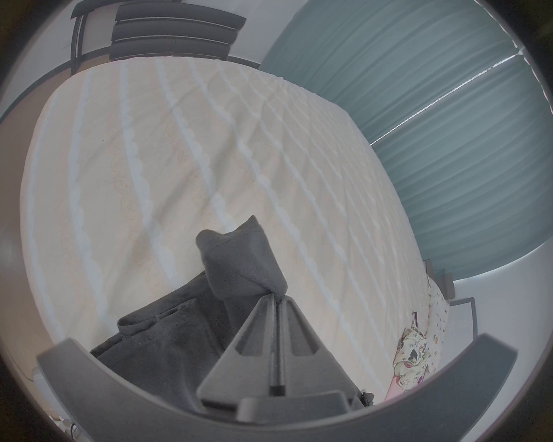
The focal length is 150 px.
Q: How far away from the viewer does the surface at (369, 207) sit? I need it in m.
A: 0.423 meters
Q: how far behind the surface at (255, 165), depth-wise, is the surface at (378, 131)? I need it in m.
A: 0.818 meters
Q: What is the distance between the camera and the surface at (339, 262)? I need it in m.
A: 0.259 meters
